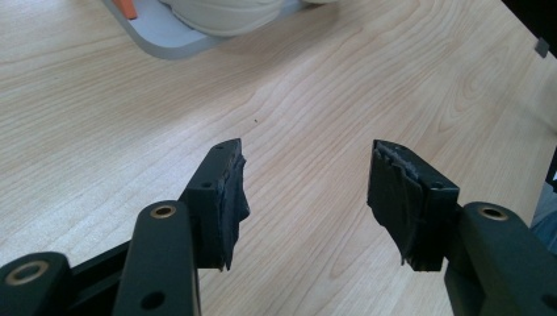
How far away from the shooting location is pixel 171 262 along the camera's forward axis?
5.5 cm

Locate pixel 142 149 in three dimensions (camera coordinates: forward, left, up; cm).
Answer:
(16.7, 7.9, 0.5)

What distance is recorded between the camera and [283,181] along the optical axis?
19.2cm

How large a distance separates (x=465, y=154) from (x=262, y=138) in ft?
0.689

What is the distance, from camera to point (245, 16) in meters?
0.187

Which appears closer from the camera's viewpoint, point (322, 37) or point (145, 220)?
point (145, 220)

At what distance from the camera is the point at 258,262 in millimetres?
166

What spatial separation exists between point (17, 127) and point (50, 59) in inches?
1.81

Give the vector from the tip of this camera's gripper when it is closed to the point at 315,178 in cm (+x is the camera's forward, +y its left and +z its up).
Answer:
(9.0, -1.7, -0.8)

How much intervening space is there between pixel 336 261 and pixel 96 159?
15.6 centimetres

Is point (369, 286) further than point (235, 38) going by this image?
No

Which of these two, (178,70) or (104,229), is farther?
(178,70)

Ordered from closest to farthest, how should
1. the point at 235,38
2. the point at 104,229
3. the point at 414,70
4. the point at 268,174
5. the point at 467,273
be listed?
the point at 467,273 < the point at 104,229 < the point at 268,174 < the point at 235,38 < the point at 414,70

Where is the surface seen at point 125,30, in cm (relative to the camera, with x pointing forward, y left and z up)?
(19.3, 10.4, 8.6)

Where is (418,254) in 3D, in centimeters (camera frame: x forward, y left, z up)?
(7.6, -3.8, -2.6)

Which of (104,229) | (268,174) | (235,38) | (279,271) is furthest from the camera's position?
(235,38)

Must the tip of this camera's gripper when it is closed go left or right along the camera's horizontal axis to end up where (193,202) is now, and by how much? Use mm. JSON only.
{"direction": "left", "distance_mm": 32}

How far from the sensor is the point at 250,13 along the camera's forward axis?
0.611ft

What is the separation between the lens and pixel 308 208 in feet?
0.626

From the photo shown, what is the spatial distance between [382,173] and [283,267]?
4.09 inches

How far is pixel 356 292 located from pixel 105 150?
17.4 centimetres

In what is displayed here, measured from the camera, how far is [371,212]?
208 millimetres

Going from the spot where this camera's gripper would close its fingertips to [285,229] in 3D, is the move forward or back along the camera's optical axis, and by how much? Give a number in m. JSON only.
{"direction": "forward", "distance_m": 0.067}

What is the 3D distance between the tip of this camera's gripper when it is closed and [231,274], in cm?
8.3

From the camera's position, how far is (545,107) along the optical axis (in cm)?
38.0

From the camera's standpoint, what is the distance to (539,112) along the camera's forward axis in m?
0.367

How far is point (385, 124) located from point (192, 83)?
0.164 metres
